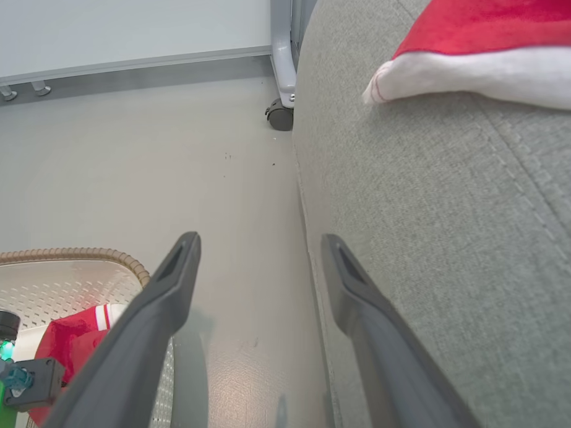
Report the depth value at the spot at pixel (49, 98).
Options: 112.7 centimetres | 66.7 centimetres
66.7 centimetres
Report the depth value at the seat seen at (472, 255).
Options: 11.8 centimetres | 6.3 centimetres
11.8 centimetres
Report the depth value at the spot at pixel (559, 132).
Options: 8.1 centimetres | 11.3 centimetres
11.3 centimetres
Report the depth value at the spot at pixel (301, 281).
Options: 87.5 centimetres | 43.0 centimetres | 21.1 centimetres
43.0 centimetres
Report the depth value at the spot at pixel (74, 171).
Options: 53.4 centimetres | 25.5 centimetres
53.4 centimetres
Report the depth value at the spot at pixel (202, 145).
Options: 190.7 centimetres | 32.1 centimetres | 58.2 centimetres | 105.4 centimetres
58.2 centimetres
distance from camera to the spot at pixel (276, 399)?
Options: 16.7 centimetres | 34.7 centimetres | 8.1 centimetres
34.7 centimetres
